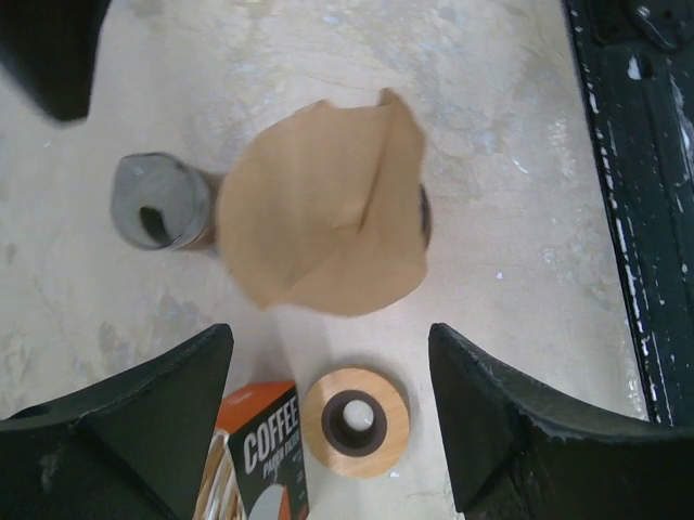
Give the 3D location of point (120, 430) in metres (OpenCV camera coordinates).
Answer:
(-0.042, 0.030, 0.075)

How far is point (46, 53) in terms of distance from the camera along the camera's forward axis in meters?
0.102

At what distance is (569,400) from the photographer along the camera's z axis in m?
0.085

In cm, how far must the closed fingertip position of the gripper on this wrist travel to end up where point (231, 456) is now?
19.6

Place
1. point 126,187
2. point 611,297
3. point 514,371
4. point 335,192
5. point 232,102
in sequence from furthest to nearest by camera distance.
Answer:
1. point 232,102
2. point 611,297
3. point 126,187
4. point 335,192
5. point 514,371

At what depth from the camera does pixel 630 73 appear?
14.02 inches

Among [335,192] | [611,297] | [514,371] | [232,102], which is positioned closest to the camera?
[514,371]

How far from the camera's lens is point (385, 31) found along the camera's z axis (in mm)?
405

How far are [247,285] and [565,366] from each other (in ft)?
0.991

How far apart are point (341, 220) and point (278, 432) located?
210 millimetres

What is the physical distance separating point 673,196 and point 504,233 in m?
0.138

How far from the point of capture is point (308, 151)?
20.6 centimetres

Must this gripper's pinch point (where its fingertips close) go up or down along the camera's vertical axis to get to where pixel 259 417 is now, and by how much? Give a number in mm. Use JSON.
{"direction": "down", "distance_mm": 98}

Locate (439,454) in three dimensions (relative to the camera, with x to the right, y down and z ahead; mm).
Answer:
(81, 178, 391)

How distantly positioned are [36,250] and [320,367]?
363 mm

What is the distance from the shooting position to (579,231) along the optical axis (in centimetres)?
36.8

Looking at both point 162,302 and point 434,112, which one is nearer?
point 434,112

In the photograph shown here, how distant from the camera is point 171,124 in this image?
17.74 inches

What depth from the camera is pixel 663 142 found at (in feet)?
1.151

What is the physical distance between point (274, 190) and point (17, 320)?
18.17 inches

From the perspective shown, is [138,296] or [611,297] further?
[138,296]

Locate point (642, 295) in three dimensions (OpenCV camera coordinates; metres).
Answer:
(0.247, 0.027, 0.355)

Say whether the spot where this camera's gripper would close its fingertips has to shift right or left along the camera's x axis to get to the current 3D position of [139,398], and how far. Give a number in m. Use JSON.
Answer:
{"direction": "left", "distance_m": 0.034}

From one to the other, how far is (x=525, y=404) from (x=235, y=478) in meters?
0.269

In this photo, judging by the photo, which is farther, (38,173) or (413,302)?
(38,173)

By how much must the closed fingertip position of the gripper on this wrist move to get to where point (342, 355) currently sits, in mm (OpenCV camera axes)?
(-2, 65, 262)

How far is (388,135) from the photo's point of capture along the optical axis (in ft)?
0.642
